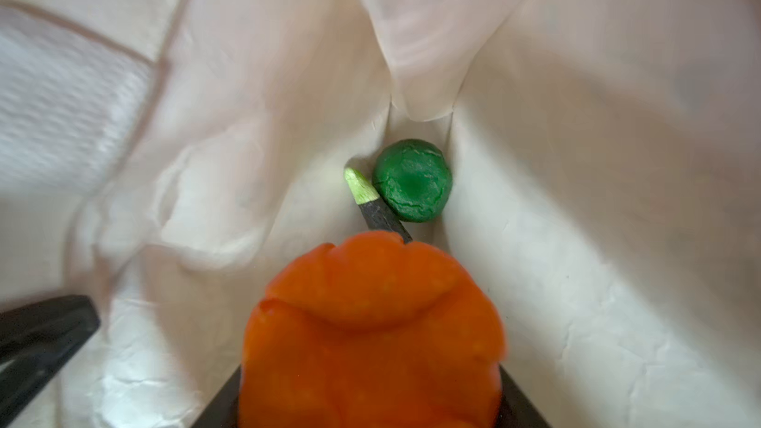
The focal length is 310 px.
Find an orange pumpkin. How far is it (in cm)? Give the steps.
Pixel: (371, 349)
Opposite edges: (242, 351), (505, 351)
Span in pixels = 505 - 242 = 263 px
Actual span ≈ 5.9 cm
Distance = focal length · actual span / span in pixels = 310 · 5.9 / 263 = 7.0 cm
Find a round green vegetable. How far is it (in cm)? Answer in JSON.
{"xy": [413, 180], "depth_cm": 24.9}
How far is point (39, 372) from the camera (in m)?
0.093
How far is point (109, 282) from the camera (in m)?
0.112
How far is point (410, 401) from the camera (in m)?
0.065
